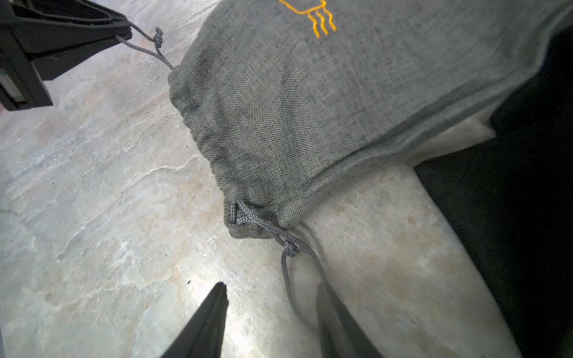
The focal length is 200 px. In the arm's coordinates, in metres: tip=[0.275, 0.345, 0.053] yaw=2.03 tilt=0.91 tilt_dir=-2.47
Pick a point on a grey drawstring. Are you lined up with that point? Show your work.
Grey drawstring: at (293, 244)
Going straight down, the gripper lands at: (291, 288)
Gap right in the picture ≈ 0.003 m
Gap up in the picture ≈ 0.025 m
Picture right, in the arm's axes = (cos(yaw), sin(yaw)) = (cos(2.03), sin(2.03)) = (-0.443, 0.896)
Picture up, in the arm's axes = (-sin(yaw), cos(yaw)) = (-0.896, -0.443)
Move = gap right × picture right + gap up × picture up = 0.003 × (-0.443, 0.896) + 0.025 × (-0.896, -0.443) = (-0.024, -0.008) m
New position = tip + move = (0.275, 0.345) + (-0.024, -0.008) = (0.251, 0.337) m
Distance to move = √((-0.024)² + (-0.008)²) = 0.025 m
Lined up (within 0.02 m)? 0.025 ≥ 0.02, so no
